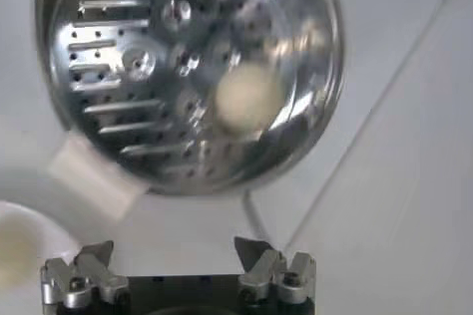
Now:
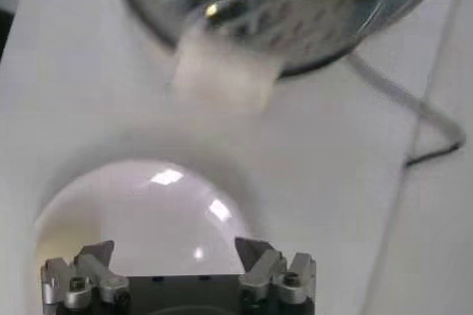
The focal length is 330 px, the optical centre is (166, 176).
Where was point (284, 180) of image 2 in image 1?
[159, 262]
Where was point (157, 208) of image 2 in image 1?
[30, 255]
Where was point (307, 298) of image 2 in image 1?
on the gripper
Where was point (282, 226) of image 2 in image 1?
hidden
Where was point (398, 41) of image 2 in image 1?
[289, 171]
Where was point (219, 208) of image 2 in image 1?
hidden
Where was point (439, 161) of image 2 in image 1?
hidden
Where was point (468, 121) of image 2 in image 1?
[323, 254]
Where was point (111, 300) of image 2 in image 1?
on the gripper
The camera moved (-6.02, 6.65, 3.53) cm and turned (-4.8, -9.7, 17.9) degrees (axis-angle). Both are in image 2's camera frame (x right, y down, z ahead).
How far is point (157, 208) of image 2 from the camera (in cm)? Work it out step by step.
Match in image 1: (30, 255)
Lens distortion: small
Corrected for the turn = (30, 255) rotated by (4.8, 9.7, -17.9) degrees = (117, 251)
Disparity in y = 251 − 208 = 43 px
Pixels from centre = 251 − 176 = 75 px
Depth = (focal length × move down − pixels from centre × move ahead) ÷ disparity = (330 × 6.65 − 75 × 3.53) ÷ 43 = (2194.5 − 264.75) ÷ 43 = 1929.75 ÷ 43 = 44.9 cm
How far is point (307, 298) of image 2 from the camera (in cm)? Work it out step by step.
Match in image 1: it moves with the camera, so can't triangulate
Depth ≈ 15.7 cm
